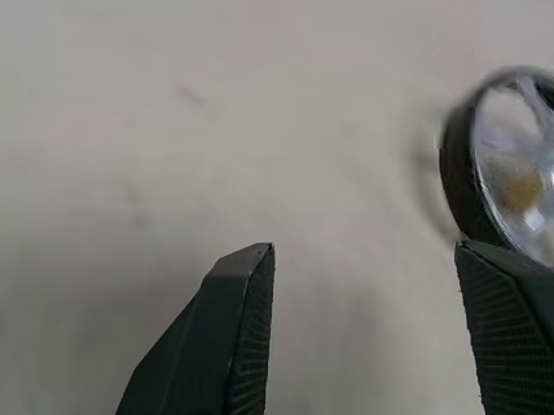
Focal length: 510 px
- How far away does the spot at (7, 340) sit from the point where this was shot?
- I'd estimate 9.9 centimeters.
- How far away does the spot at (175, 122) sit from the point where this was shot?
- I'd estimate 14.9 centimeters.
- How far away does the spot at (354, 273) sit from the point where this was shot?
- I'd estimate 13.2 centimeters.
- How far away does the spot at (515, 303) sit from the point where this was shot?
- I'd estimate 7.1 centimeters.
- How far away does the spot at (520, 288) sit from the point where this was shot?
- I'd estimate 7.1 centimeters.
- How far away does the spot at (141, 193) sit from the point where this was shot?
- I'd estimate 13.2 centimeters.
